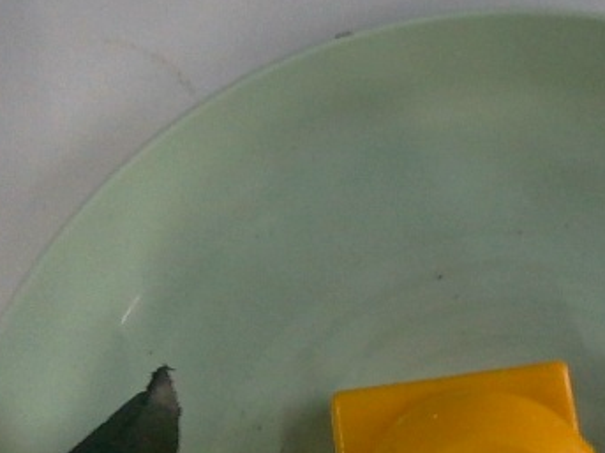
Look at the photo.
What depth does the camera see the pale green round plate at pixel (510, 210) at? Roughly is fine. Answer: Depth: 13 centimeters.
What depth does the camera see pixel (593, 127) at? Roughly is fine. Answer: Depth: 12 centimeters.
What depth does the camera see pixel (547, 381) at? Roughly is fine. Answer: Depth: 8 centimeters.
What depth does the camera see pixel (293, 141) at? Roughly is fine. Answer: Depth: 13 centimeters.
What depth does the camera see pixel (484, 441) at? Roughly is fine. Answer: Depth: 7 centimeters.
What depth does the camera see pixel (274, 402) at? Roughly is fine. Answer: Depth: 13 centimeters.
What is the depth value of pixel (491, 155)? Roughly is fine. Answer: Approximately 13 centimeters.
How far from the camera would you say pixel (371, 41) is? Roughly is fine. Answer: The camera is 12 centimeters from pixel (371, 41).
